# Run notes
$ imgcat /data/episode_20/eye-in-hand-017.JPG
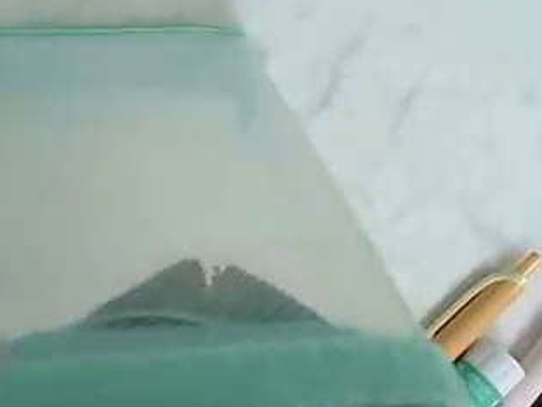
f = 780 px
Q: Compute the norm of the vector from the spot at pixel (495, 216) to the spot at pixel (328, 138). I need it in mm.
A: 64 mm
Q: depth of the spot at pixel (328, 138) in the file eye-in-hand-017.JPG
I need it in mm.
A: 252 mm
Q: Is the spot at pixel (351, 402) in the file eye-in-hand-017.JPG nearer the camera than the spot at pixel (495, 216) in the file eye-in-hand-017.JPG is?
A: yes
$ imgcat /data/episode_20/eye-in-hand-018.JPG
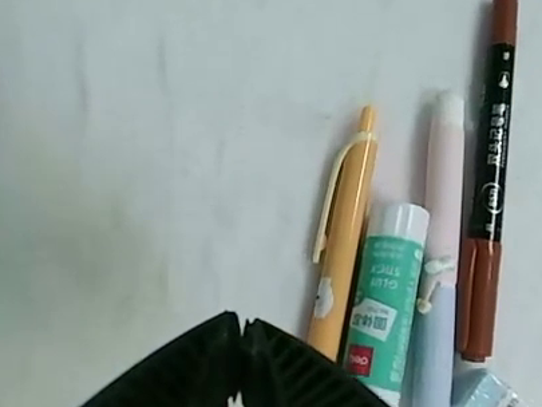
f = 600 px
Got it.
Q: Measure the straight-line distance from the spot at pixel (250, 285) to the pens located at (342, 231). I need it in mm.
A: 40 mm
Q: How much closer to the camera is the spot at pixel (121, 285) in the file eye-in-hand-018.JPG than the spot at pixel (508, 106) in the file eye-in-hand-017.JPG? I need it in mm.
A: 38 mm
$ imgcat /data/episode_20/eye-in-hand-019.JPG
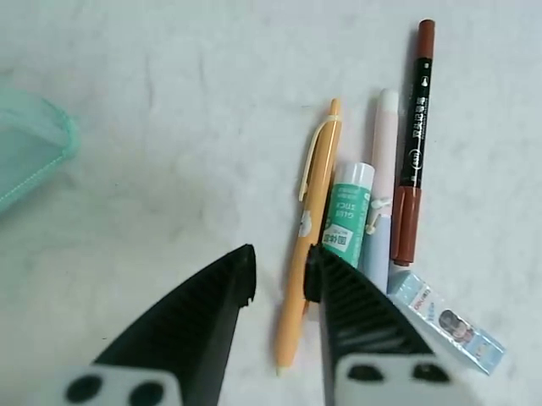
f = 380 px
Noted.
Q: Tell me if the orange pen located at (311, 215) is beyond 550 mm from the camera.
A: no
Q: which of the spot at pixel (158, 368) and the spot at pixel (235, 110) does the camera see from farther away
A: the spot at pixel (235, 110)
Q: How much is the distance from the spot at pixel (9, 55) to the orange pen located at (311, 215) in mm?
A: 193 mm
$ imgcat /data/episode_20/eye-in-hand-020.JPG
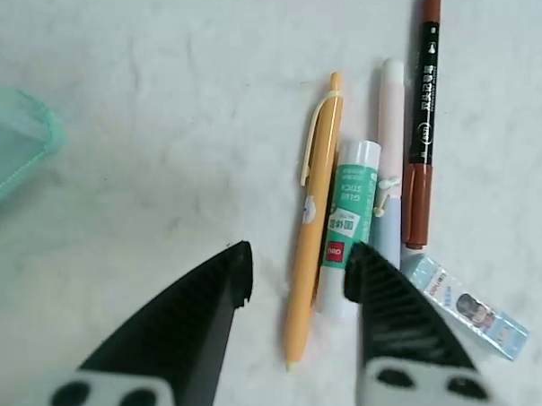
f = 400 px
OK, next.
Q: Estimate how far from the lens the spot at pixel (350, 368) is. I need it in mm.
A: 218 mm
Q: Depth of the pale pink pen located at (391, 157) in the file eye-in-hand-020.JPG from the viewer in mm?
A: 223 mm
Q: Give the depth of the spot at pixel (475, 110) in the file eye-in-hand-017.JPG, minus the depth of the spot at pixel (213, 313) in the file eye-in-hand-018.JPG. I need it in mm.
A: 34 mm
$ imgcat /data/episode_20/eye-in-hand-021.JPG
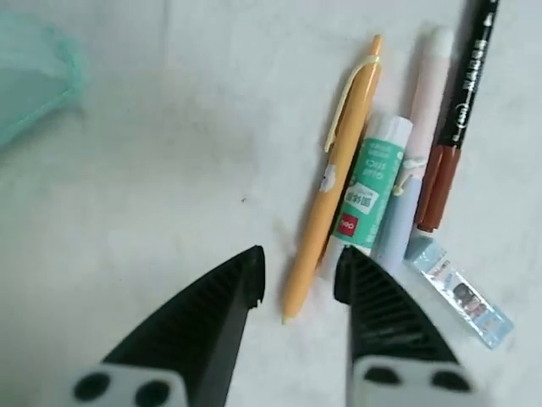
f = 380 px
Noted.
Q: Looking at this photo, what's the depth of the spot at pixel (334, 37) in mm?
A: 207 mm
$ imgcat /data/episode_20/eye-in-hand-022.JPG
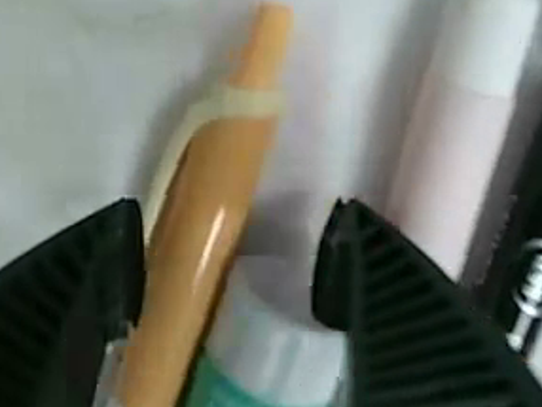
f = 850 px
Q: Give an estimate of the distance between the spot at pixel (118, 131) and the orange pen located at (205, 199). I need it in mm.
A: 19 mm
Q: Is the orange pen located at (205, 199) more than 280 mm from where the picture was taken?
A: no
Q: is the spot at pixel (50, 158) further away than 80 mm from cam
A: yes
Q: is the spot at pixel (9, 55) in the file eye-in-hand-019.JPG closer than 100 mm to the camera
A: no
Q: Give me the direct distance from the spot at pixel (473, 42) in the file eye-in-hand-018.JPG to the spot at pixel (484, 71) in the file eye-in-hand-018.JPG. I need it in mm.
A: 14 mm
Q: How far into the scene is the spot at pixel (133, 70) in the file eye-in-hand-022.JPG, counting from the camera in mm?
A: 141 mm
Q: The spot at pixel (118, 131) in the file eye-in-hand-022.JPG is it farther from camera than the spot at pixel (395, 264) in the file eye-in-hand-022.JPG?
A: yes
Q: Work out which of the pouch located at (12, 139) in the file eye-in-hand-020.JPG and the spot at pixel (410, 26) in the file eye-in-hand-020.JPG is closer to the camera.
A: the pouch located at (12, 139) in the file eye-in-hand-020.JPG
